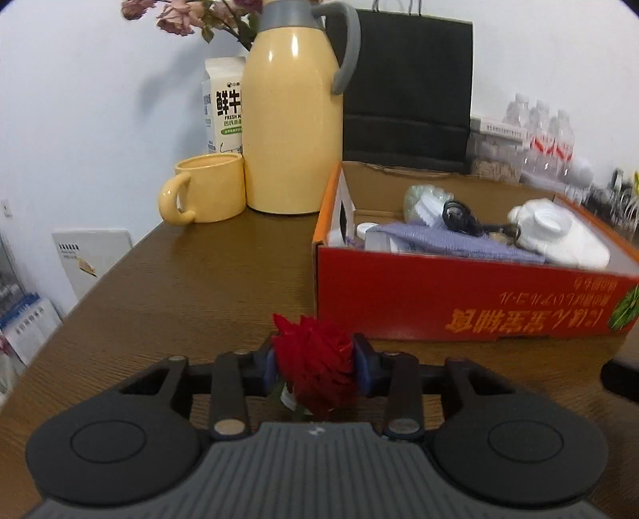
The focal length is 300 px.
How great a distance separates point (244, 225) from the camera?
363 mm

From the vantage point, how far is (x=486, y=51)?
0.425m

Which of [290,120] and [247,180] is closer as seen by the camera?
[290,120]

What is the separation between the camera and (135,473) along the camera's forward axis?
1.52 inches

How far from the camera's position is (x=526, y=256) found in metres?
0.171

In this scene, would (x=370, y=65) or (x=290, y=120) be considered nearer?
(x=290, y=120)

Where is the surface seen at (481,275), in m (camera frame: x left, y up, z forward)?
(-0.095, -0.005, 0.156)

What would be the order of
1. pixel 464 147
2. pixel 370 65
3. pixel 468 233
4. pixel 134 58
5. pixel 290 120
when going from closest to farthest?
pixel 468 233, pixel 290 120, pixel 370 65, pixel 464 147, pixel 134 58

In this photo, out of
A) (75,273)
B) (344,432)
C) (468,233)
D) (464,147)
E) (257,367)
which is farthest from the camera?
(75,273)

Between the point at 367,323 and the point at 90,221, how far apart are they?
0.922m

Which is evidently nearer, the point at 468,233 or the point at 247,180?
the point at 468,233

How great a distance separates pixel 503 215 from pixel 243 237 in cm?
34.4

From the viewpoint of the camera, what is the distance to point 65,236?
0.749 meters

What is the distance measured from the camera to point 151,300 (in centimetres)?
23.5

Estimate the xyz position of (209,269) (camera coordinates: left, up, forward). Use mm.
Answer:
(105, -2, 277)

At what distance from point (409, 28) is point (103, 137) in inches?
29.76

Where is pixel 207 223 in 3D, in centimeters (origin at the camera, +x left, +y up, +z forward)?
(14.4, 5.6, 36.9)

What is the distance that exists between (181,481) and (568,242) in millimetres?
295

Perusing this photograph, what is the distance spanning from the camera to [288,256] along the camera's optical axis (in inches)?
11.64

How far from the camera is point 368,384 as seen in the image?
3.83 inches

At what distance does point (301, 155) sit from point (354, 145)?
0.163 m

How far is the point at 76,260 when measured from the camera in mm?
794

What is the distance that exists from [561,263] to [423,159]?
331 millimetres
